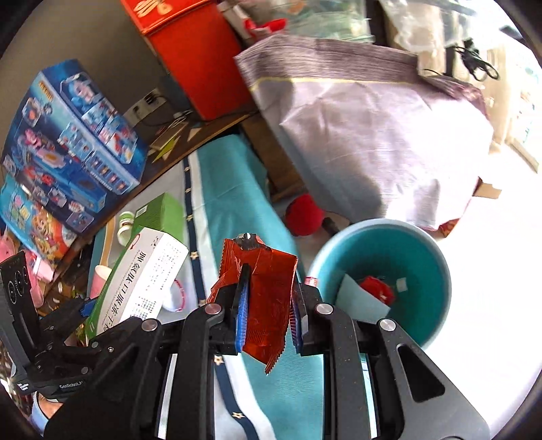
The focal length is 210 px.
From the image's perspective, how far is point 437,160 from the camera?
0.276 meters

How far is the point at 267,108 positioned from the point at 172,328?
529mm

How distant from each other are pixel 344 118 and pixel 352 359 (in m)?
0.444

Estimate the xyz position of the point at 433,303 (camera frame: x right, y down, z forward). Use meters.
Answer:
(0.268, 0.138, 0.237)

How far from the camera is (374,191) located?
0.318 meters

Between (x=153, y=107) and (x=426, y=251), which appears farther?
(x=153, y=107)

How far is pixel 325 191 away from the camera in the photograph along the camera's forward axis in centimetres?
49.2

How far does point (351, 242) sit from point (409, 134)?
23.8cm

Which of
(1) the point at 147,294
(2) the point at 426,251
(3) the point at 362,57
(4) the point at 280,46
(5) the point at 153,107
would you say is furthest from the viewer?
(5) the point at 153,107

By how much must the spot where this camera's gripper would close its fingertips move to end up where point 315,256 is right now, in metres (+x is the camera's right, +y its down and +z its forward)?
(0.176, 0.107, 0.634)

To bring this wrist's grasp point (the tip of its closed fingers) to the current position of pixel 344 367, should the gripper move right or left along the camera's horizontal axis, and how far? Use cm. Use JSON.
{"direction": "right", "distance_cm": 2.1}

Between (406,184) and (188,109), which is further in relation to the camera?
(188,109)

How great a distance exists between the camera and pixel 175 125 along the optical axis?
2.313 ft

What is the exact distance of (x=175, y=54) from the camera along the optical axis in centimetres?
38.7

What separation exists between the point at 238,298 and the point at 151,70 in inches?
38.48

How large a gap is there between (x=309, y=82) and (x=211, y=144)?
30.3 cm

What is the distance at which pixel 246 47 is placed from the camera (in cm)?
44.3

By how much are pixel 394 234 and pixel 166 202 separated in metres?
0.412

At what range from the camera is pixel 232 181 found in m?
0.406

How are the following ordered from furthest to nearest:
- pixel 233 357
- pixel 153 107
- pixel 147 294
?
pixel 153 107 → pixel 233 357 → pixel 147 294

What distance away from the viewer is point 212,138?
1.749 ft

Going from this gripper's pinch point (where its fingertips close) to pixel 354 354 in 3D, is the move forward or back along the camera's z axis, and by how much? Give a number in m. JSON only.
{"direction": "back", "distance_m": 0.080}

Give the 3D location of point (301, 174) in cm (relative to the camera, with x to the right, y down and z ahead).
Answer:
(9.5, -12.2, 56.8)

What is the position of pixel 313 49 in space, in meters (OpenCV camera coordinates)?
(0.110, -0.406, 0.370)

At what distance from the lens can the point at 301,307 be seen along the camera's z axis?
77 mm

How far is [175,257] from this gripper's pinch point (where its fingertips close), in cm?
9.3

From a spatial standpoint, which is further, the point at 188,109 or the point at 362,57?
the point at 188,109
